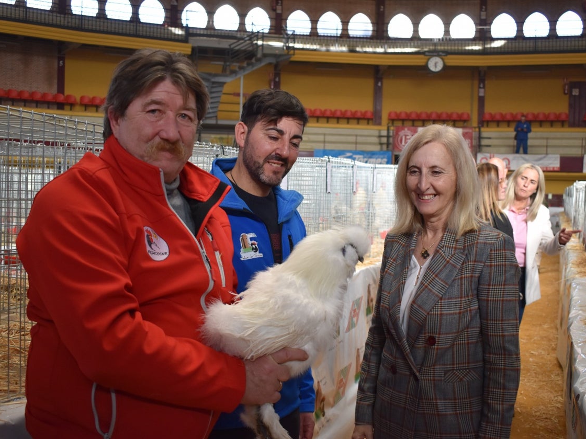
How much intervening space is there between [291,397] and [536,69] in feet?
78.6

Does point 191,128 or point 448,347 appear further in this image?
point 448,347

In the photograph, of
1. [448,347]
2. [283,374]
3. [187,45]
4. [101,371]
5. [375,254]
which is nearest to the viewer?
[101,371]

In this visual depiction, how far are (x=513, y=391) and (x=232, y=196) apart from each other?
3.91ft

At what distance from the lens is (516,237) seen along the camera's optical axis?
4342mm

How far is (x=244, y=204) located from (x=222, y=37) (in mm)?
20012

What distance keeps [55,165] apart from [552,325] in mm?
6827

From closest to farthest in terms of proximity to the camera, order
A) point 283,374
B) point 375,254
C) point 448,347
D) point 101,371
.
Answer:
point 101,371, point 283,374, point 448,347, point 375,254

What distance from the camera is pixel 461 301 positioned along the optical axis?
5.97 ft

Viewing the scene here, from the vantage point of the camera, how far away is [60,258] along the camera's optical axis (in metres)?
1.05

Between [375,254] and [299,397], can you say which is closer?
[299,397]

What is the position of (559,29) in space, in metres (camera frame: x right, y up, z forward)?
(11.45, 8.21, 22.19)

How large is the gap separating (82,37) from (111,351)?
797 inches

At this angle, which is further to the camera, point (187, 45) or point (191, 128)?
point (187, 45)

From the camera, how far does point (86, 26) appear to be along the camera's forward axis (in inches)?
751

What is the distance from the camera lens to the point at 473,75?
2257 cm

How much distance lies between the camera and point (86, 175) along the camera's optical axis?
1.15m

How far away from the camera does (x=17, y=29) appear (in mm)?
17721

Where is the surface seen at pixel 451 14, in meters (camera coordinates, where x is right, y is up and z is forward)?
(7.07, 9.17, 23.06)

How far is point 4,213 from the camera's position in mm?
3396

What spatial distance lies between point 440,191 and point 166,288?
3.79 feet

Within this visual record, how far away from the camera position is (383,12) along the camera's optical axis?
2301cm

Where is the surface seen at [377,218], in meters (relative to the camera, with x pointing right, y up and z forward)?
(1.34, 0.01, 8.20)
